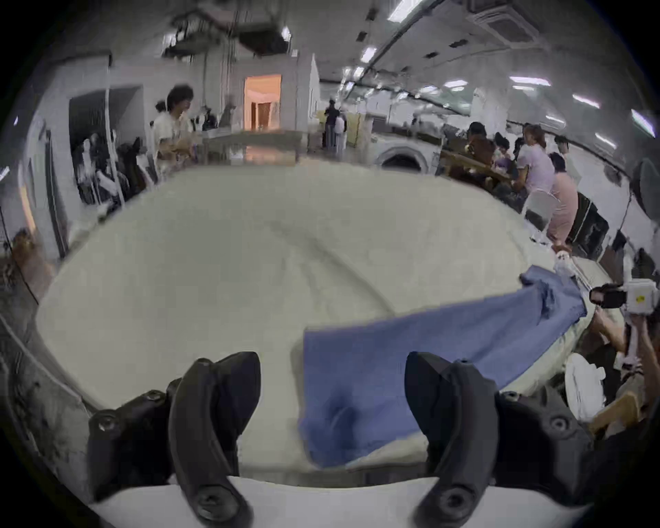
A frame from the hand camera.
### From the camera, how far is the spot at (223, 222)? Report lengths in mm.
377 mm

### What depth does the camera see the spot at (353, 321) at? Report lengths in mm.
228 mm

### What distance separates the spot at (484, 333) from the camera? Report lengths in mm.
205 mm

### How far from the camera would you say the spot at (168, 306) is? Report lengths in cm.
21.1 cm

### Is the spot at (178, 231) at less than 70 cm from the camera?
yes

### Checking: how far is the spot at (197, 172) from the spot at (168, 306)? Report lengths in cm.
93.9 cm

